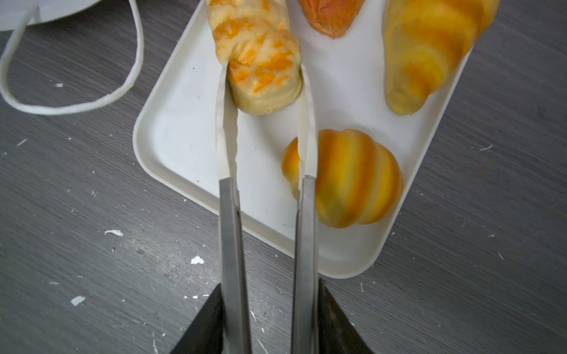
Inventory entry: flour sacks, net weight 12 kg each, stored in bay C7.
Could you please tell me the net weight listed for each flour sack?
12 kg
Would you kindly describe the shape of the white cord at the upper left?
A curved loop
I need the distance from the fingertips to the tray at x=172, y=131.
My estimate: 148mm.
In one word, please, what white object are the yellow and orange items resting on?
Tray
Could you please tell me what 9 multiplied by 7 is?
63
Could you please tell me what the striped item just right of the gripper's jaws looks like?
A bread roll
